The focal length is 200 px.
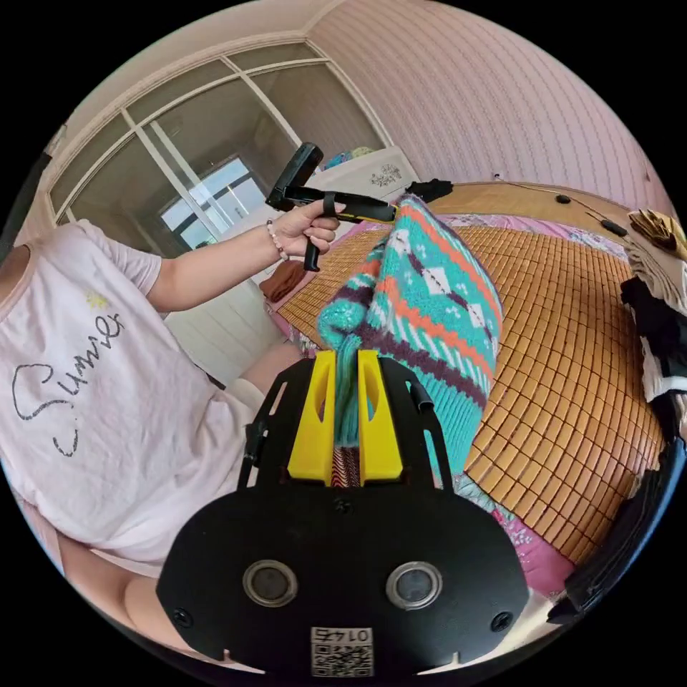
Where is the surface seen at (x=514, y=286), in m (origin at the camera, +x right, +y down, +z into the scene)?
(0.468, -0.174, 0.419)

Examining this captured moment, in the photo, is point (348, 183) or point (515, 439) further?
point (348, 183)

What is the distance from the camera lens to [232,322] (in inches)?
58.84

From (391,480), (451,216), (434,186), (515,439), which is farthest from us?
(434,186)

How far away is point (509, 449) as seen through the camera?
23.5 cm

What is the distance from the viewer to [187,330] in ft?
4.316

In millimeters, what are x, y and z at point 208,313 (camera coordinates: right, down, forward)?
(-1075, -290, 1365)

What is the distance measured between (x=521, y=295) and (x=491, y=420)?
0.350 metres

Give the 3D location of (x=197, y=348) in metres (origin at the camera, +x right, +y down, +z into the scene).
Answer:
(-1.214, -0.014, 1.408)

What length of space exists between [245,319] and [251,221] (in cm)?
77.3

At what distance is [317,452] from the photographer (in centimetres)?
6.4

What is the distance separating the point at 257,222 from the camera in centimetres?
120.0

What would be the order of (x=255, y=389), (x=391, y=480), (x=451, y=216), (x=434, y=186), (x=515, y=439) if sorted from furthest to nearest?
1. (x=434, y=186)
2. (x=451, y=216)
3. (x=255, y=389)
4. (x=515, y=439)
5. (x=391, y=480)

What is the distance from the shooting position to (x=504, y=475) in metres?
0.215

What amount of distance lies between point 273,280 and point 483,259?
1040 mm

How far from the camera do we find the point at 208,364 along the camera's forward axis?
59.12 inches

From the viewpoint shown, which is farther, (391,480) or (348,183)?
(348,183)

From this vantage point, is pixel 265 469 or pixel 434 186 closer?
pixel 265 469

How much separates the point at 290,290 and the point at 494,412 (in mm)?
1026

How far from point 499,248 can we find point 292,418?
83.7 cm

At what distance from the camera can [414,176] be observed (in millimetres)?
1541

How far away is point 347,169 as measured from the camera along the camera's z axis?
1302 millimetres

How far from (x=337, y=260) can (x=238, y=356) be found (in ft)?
3.820
